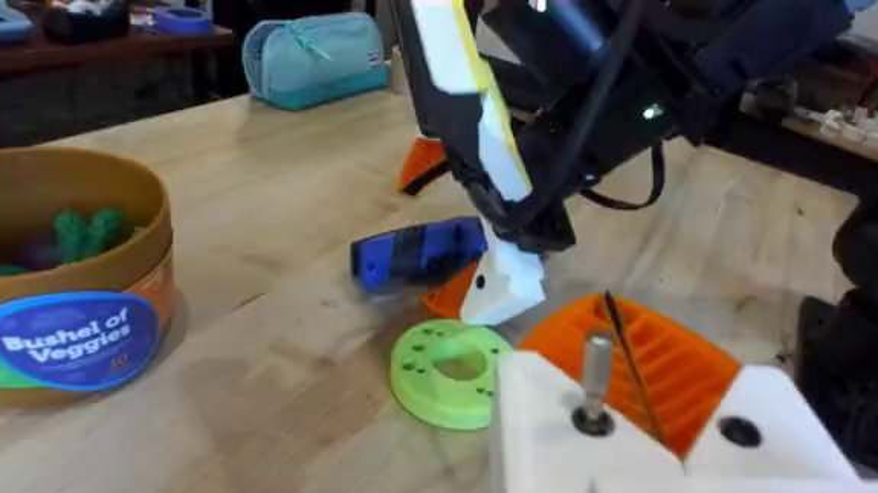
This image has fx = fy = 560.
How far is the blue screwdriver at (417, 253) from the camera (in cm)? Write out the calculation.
Actual span ≈ 4.9 cm
Endpoints: (411, 225), (424, 284)
Span in pixels = sqrt((424 - 411)^2 + (284 - 225)^2) = 60 px
Distance from the camera = focal length * actual span / span in pixels = 560 * 4.9 / 60 = 45.7 cm
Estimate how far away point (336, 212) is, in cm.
53.6
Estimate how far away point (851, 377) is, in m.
0.427
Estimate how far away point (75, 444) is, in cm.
29.8
